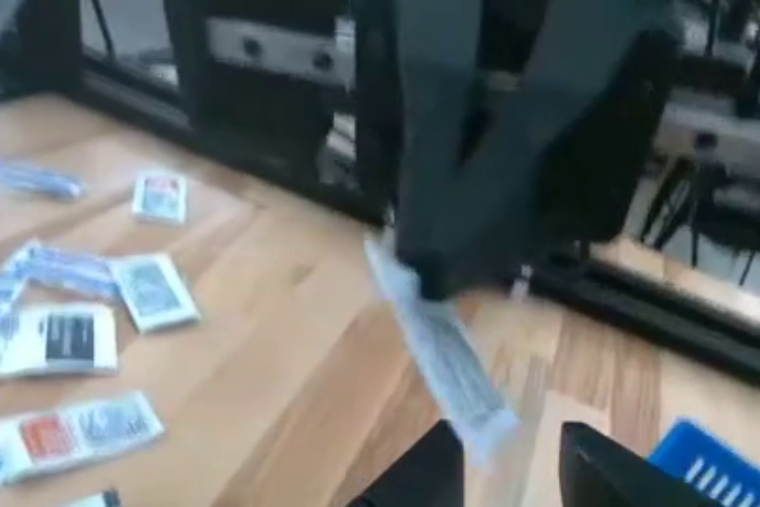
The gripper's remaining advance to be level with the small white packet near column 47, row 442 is 13.1 cm.
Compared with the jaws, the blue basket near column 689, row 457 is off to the right.
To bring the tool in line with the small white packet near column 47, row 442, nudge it left.
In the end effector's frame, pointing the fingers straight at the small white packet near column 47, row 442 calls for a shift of 18.6 cm to the left and 7.7 cm down.
